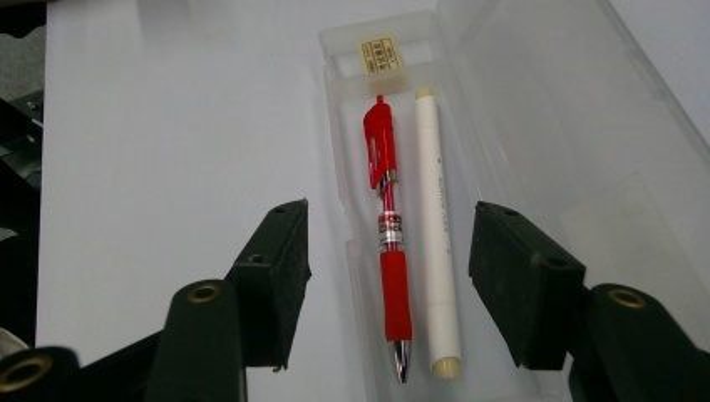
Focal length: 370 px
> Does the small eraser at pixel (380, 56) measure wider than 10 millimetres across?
yes
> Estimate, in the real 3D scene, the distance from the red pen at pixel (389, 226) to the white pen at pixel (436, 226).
Somewhere around 22 millimetres.
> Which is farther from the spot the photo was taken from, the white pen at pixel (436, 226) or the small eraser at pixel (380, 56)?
The small eraser is farther.
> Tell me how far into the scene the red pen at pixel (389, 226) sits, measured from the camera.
It's about 170 millimetres away.
